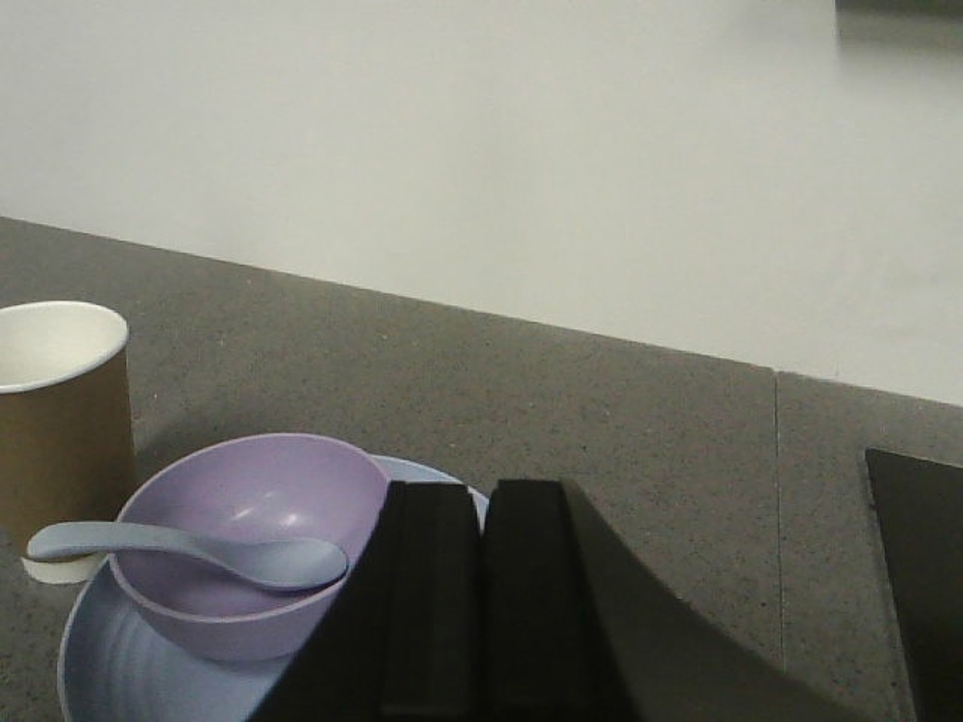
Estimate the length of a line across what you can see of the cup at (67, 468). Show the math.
True span ≈ 15.1 cm
Endpoints: (67, 301), (67, 582)
Apparent span = 582 − 301 = 281 px
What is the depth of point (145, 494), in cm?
38.1
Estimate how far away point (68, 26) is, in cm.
74.7
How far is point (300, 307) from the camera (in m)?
0.713
